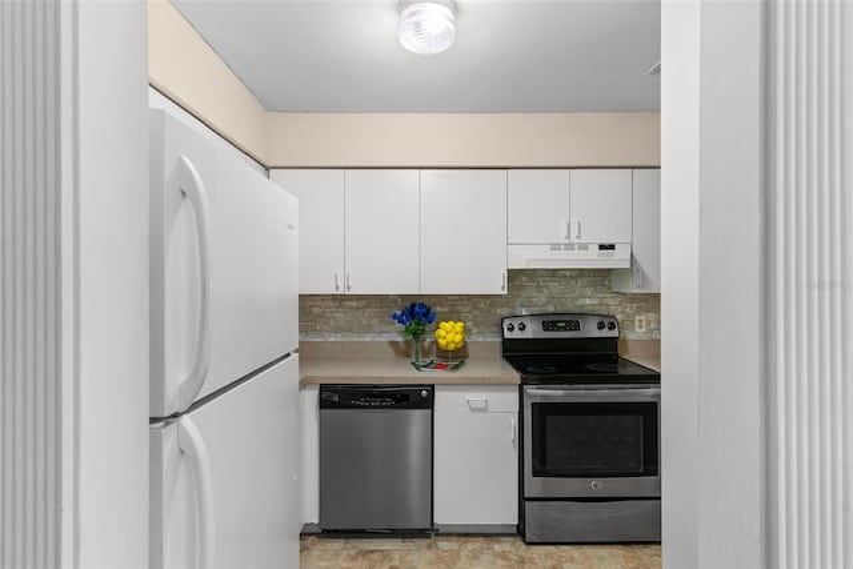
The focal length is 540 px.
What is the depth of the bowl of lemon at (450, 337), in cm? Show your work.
Edge pixels: (449, 320), (449, 359)
True span ≈ 23.5 cm
Span in the image = 359 - 320 = 39 px
Depth = focal length · true span / span in the image = 540 · 23.5 / 39 = 325.4 cm
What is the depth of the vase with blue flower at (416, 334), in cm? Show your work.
Edge pixels: (395, 310), (420, 363)
True span ≈ 34.5 cm
Span in the image = √((420 - 395)² + (363 - 310)²) = 59 px
Depth = focal length · true span / span in the image = 540 · 34.5 / 59 = 315.8 cm
